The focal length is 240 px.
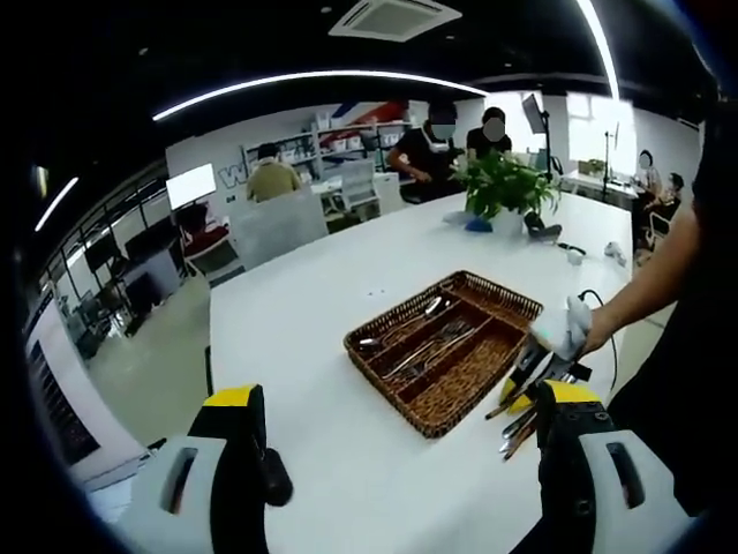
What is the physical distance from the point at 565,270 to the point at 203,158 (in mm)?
5677

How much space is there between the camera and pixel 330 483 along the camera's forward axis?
253mm

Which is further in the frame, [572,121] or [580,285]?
[572,121]

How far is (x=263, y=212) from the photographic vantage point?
989mm

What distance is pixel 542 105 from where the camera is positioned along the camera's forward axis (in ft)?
11.279

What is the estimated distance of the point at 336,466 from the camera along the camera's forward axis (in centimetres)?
27.6

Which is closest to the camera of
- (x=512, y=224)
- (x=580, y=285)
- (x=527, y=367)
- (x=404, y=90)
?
(x=527, y=367)

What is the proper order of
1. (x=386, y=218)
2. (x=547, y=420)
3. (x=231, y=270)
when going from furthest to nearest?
(x=231, y=270), (x=386, y=218), (x=547, y=420)

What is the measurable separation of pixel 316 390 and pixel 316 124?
5.257m

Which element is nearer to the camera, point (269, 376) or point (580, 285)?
point (269, 376)

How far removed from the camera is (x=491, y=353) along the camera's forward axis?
0.422 meters

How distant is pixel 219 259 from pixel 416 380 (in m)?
1.828

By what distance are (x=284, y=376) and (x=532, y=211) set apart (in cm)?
99.7

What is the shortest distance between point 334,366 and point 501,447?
33.3 centimetres

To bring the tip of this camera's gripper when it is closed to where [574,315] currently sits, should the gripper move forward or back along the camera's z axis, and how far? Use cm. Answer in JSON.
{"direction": "forward", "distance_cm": 10.1}

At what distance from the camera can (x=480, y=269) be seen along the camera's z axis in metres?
0.692

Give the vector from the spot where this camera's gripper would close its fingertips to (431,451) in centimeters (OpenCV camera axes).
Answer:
(5.7, 18.7, 16.2)

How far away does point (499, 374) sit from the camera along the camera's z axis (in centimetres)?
36.1

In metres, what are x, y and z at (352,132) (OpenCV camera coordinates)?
(-0.909, -3.362, 4.594)

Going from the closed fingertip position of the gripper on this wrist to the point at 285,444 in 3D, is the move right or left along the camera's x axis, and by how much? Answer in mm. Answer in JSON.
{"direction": "left", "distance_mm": 173}

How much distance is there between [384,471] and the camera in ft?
0.877

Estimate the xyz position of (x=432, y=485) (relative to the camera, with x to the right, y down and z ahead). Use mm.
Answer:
(52, 265, 240)

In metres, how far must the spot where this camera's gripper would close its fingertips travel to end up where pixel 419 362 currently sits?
0.323

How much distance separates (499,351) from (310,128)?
17.671 ft

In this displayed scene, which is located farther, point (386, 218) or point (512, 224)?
point (386, 218)

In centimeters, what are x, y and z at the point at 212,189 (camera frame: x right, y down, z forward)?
(-206.9, -108.4, 207.6)

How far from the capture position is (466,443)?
28.7cm
